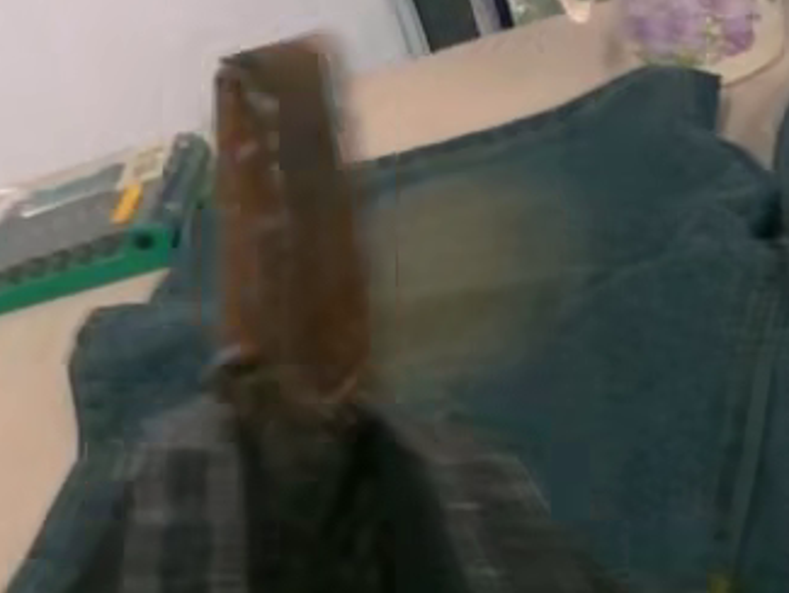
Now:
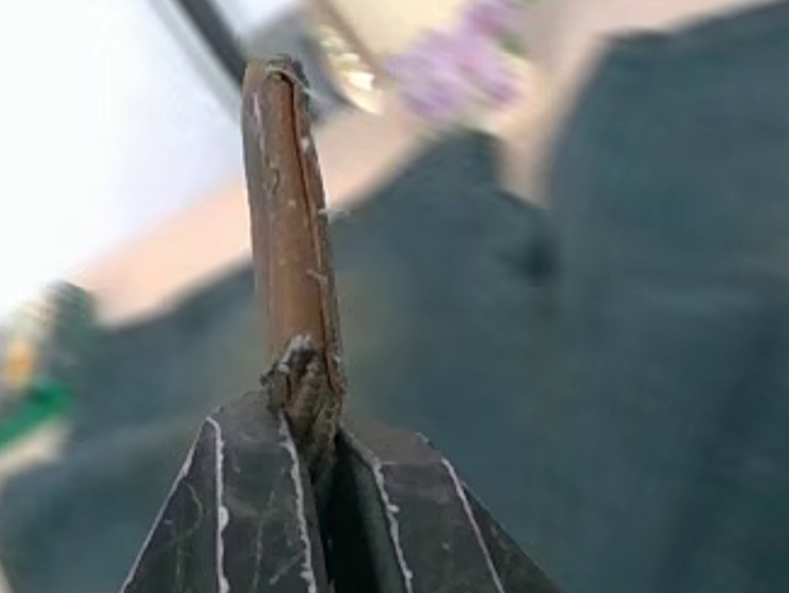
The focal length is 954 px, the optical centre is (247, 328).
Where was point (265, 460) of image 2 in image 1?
on the gripper
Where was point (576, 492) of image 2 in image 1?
[775, 476]
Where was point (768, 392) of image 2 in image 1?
out of view
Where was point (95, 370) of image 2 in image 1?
[204, 228]
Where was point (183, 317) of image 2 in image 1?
hidden
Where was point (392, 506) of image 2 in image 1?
on the gripper
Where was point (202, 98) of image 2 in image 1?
out of view
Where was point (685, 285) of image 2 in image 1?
out of view
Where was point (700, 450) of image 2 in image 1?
out of view
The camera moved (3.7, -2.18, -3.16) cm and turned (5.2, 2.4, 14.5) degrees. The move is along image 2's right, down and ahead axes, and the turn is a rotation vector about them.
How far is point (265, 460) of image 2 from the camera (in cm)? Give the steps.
Same point in image 1: it moves with the camera, so can't triangulate
Estimated depth ≈ 7.7 cm
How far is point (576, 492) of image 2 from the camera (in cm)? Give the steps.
Same point in image 1: (775, 476)
Lens distortion: small
Without the rotation = (775, 476) rotated by (-5.2, -2.4, -14.5) degrees = (761, 429)
Disparity in x = 761 - 576 = 185 px
Pixels from centre = 761 - 247 = 514 px
Depth = (focal length · move right - pixels from centre · move ahead) / disparity = (954 · 3.7 - 514 · (-3.16)) / 185 = (3529.8 - (-1624.24)) / 185 = 5154.04 / 185 = 27.9 cm
